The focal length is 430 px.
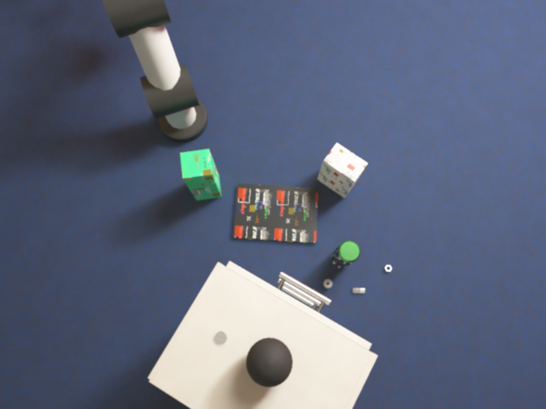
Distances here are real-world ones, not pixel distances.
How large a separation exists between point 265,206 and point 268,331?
0.524 metres

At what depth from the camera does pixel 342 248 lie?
103.1cm

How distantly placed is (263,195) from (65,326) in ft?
2.015

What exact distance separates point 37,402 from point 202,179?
2.248 ft

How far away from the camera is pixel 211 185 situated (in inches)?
42.73

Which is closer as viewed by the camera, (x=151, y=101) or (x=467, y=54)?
(x=151, y=101)

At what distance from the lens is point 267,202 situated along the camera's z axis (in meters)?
1.185

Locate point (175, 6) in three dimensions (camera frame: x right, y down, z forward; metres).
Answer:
(-0.303, -0.618, 1.354)

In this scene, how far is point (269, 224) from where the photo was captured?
3.837 ft

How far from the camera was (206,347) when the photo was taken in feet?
2.266

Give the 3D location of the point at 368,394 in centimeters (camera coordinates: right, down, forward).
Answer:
(23.7, 47.0, 107.5)

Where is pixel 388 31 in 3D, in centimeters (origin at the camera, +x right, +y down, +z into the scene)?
(35.3, -53.3, 133.4)

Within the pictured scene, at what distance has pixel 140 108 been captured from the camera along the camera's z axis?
1267 millimetres

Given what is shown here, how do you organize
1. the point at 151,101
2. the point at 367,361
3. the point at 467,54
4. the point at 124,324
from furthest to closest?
the point at 467,54 → the point at 124,324 → the point at 151,101 → the point at 367,361

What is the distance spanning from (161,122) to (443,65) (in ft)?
2.794

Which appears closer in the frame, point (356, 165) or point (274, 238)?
point (356, 165)

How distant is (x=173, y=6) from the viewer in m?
1.354

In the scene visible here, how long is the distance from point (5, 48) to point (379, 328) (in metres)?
1.357

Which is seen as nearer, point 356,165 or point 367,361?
point 367,361

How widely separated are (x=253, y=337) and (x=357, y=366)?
171mm

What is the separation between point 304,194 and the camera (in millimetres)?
1191

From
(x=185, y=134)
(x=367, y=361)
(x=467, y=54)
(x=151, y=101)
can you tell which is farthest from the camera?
(x=467, y=54)

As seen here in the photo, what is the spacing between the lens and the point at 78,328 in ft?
3.650
